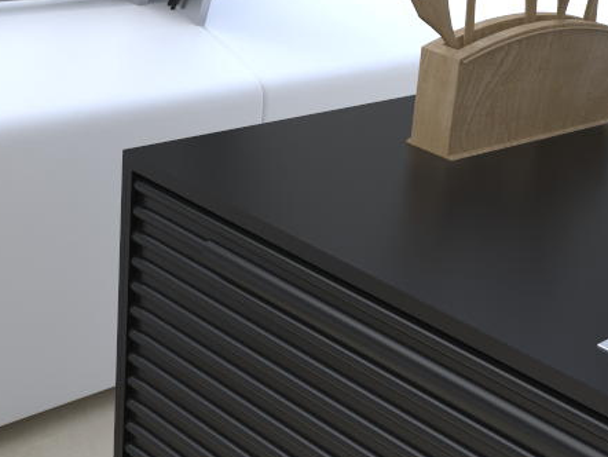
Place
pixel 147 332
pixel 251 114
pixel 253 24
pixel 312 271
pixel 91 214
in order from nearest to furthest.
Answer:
pixel 312 271 < pixel 147 332 < pixel 91 214 < pixel 251 114 < pixel 253 24

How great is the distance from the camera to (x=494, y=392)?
3.44 ft

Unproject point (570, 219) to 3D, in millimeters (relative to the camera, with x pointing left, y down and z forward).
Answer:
(-285, -9, 1289)

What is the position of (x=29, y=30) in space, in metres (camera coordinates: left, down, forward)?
(0.51, -0.37, 2.36)

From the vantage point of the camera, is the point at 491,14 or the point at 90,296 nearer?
the point at 90,296

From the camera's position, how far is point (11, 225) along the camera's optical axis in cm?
218

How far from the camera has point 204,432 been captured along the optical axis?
1.38m

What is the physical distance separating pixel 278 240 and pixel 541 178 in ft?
1.20

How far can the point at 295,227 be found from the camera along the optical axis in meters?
1.21

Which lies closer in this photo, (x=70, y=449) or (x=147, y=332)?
(x=147, y=332)

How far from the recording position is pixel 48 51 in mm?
2325

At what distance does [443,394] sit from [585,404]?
16cm

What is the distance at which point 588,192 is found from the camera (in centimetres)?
137

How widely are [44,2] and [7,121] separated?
482 mm

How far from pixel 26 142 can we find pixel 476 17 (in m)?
1.33

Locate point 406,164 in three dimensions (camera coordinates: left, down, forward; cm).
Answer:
(-12, -7, 141)

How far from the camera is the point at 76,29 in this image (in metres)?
2.42

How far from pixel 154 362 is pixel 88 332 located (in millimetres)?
971

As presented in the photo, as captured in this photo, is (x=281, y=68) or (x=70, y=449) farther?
(x=281, y=68)

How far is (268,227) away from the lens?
3.99 ft

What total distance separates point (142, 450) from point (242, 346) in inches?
10.7

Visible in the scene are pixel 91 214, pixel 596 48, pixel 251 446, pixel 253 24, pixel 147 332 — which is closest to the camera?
pixel 251 446

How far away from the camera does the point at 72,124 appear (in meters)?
2.19
